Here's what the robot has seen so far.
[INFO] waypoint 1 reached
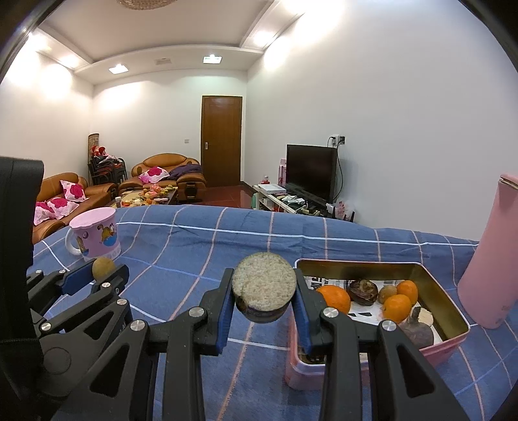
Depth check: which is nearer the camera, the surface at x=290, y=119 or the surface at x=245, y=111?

surface at x=290, y=119

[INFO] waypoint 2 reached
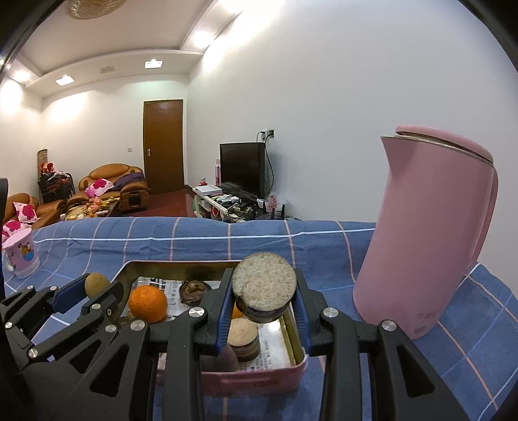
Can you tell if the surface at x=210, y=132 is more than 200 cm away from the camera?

yes

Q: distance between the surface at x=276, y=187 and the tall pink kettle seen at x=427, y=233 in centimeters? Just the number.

153

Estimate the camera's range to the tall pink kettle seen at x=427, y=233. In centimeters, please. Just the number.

12

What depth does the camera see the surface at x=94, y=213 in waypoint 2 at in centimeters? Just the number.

143

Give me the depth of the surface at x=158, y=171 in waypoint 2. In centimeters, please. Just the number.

381

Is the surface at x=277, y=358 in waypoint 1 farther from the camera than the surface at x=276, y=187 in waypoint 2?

no

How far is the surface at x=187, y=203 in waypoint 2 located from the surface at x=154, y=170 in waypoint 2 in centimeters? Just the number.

131

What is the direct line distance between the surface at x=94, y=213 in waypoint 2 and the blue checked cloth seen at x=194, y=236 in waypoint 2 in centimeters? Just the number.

190

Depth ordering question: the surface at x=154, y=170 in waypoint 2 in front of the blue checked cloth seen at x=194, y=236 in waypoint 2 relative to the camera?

no

